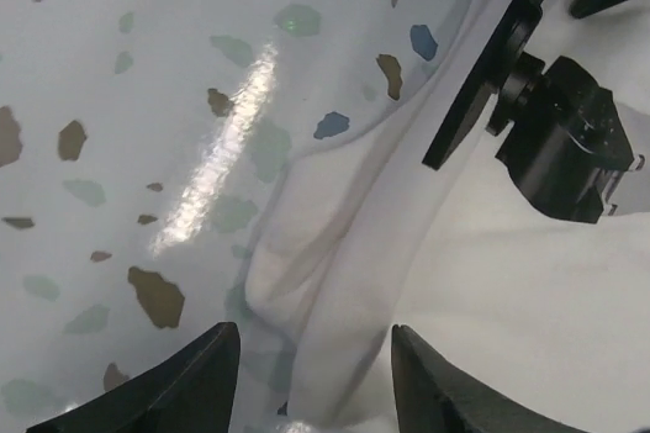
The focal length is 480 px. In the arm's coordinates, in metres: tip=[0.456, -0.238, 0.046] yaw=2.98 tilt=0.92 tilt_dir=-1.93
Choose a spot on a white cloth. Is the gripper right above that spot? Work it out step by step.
White cloth: pixel (593, 325)
Going straight down, the gripper lands at: (305, 330)
Error right in the image: about 0.115 m
Error up in the image: about -0.001 m
Image right, in the arm's axes = (cos(yaw), sin(yaw)) = (cos(2.98), sin(2.98)) = (-0.987, 0.161)
Image up, in the arm's axes = (-sin(yaw), cos(yaw)) = (-0.161, -0.987)
Move = error right * image right + error up * image up = 0.115 * (-0.987, 0.161) + (-0.001) * (-0.161, -0.987) = (-0.113, 0.020) m
New position = tip + move = (0.456, -0.238) + (-0.113, 0.020) = (0.343, -0.218) m
Length of the move = sqrt((-0.113)^2 + 0.020^2) = 0.115 m
Lined up (within 0.02 m)? 0.115 >= 0.02, so no
